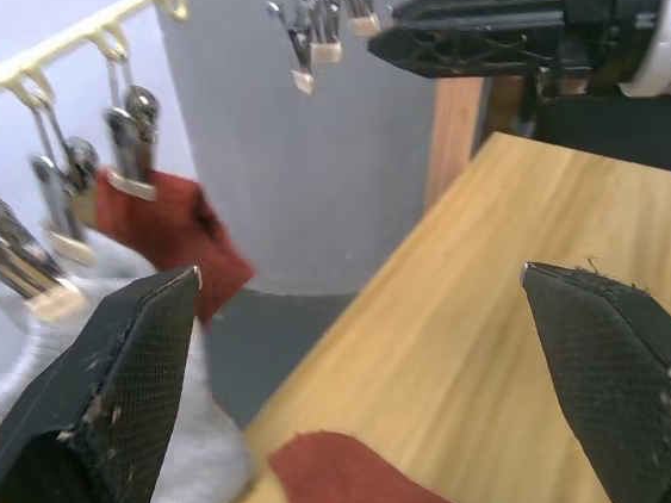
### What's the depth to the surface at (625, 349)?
I'd estimate 7.2 centimetres.

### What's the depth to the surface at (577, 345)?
I'd estimate 8.6 centimetres.

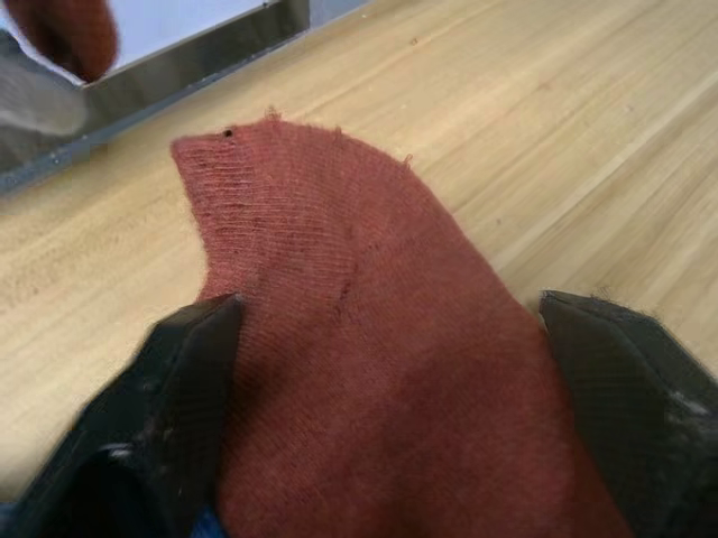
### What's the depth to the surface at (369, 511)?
I'd estimate 8.0 centimetres.

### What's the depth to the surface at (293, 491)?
I'd estimate 7.9 centimetres.

